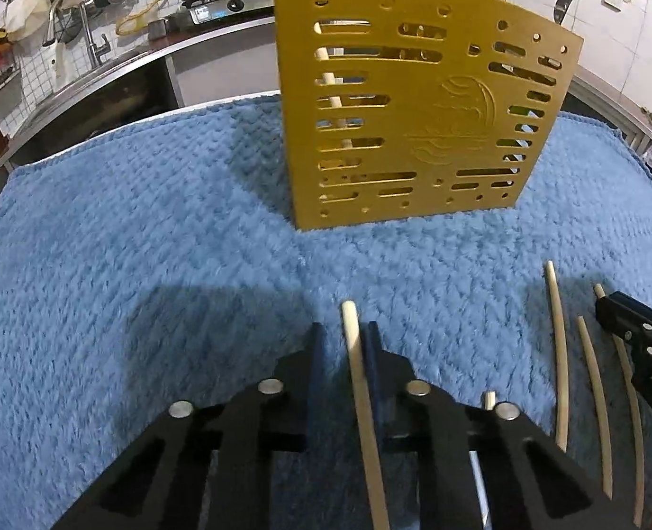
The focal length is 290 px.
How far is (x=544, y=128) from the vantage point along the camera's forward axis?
11.7 centimetres

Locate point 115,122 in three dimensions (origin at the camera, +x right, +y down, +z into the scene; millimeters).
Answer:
(-660, -433, 649)

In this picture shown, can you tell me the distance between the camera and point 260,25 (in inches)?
27.39

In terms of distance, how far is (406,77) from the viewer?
9.4cm

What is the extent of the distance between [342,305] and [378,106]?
0.287 feet

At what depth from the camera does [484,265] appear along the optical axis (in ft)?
0.47

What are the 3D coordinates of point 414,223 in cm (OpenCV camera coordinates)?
(5.0, -2.4, 16.2)

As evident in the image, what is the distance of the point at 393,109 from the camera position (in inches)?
4.18

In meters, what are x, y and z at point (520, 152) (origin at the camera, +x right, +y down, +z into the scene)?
(0.111, -0.065, 0.132)

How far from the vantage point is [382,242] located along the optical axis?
6.06 inches

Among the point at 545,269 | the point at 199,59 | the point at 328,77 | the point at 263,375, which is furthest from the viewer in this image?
the point at 199,59

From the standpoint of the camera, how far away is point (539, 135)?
4.80 inches

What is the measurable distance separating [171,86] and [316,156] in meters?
0.85

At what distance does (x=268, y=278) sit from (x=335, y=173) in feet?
0.20

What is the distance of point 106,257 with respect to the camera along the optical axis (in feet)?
0.50

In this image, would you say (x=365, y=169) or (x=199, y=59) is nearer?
(x=365, y=169)

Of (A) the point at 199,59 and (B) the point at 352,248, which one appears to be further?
(A) the point at 199,59

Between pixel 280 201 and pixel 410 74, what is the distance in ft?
0.34

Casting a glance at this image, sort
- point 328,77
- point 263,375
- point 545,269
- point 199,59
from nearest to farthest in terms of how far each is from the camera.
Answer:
point 328,77
point 263,375
point 545,269
point 199,59

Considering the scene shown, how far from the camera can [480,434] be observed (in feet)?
0.20

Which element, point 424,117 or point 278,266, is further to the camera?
point 278,266

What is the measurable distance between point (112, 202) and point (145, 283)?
0.10 m

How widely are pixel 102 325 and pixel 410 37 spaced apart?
20.0 cm
